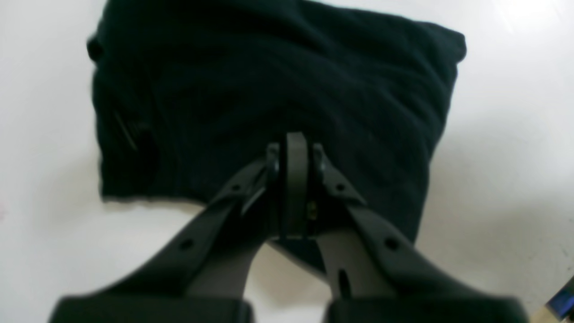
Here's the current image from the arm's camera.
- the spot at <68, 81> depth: 23 cm
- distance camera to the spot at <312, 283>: 19 cm
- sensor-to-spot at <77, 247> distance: 23 cm
